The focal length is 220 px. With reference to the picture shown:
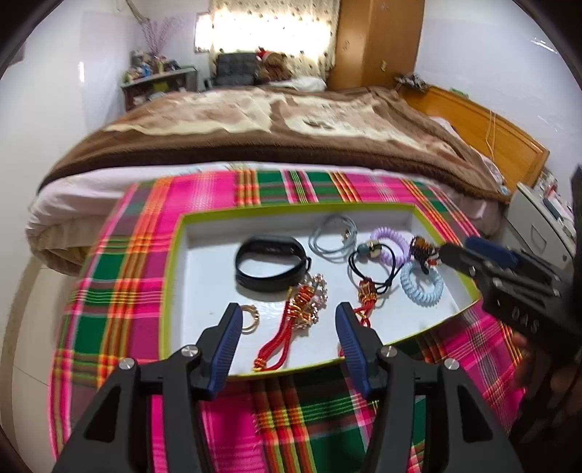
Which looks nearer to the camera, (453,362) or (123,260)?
(453,362)

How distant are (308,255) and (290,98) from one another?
1.42 metres

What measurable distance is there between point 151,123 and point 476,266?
2.895 ft

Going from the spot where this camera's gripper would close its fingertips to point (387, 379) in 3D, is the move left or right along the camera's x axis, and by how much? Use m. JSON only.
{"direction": "right", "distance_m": 0.035}

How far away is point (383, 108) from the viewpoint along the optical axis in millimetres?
1183

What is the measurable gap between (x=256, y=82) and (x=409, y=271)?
240.3cm

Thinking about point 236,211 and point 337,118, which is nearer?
point 236,211

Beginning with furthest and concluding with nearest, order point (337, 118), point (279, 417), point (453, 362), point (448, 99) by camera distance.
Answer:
point (448, 99)
point (337, 118)
point (279, 417)
point (453, 362)

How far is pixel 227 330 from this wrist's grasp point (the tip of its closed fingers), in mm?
47

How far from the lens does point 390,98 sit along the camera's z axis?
4.156ft

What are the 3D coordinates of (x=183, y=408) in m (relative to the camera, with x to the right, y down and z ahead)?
(-0.030, 0.045, 0.047)

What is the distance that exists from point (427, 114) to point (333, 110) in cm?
91.3

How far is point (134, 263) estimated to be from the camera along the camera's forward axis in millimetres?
190

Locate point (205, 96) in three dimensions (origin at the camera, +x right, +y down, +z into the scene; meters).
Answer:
(-0.538, -1.002, 1.132)

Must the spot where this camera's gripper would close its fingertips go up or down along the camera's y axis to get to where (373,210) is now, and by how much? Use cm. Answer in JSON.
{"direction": "up", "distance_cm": 8.1}

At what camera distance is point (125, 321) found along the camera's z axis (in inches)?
5.84

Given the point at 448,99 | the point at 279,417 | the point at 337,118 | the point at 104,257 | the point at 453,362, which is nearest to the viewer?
the point at 453,362

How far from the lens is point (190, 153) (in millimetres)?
415

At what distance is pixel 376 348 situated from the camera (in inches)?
3.07

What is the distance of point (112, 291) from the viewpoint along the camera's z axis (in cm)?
16.3

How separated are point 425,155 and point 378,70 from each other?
1.55 meters

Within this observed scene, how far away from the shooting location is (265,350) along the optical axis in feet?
0.49

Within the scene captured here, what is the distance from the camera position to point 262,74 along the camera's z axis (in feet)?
5.80

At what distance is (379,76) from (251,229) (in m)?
2.07

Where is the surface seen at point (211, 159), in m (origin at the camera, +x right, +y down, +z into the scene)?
(-0.162, -0.192, 0.427)

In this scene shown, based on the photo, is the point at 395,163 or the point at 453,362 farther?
the point at 395,163

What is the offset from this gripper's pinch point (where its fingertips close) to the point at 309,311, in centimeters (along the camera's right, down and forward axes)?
(1.6, 1.3, 3.6)
